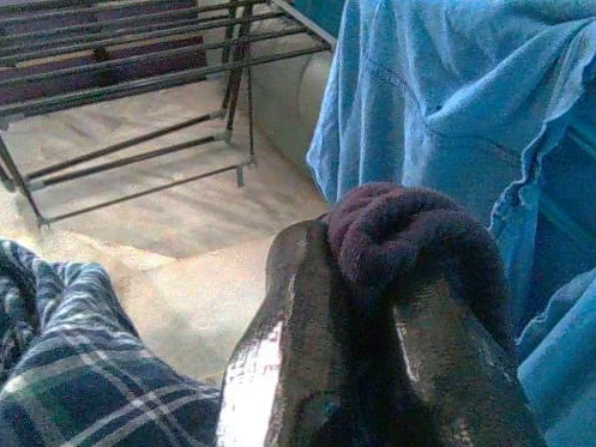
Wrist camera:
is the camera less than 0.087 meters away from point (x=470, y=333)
Yes
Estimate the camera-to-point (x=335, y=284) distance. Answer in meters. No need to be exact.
0.07 meters
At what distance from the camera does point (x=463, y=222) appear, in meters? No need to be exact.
0.08 meters
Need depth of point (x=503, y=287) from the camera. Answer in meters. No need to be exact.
0.08 meters
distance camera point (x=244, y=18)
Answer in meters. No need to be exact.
0.95 meters
